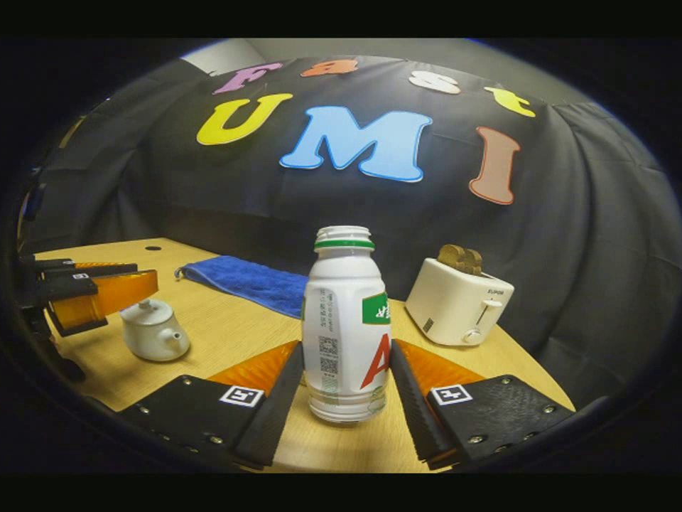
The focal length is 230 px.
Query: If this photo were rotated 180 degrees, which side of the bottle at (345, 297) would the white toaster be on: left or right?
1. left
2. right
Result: 1. left
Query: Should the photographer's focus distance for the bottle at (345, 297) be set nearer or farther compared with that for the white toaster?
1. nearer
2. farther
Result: 1. nearer
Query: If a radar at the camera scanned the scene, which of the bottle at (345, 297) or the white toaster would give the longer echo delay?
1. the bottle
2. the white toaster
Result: 2. the white toaster
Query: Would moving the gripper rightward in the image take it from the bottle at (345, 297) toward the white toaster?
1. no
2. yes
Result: 2. yes
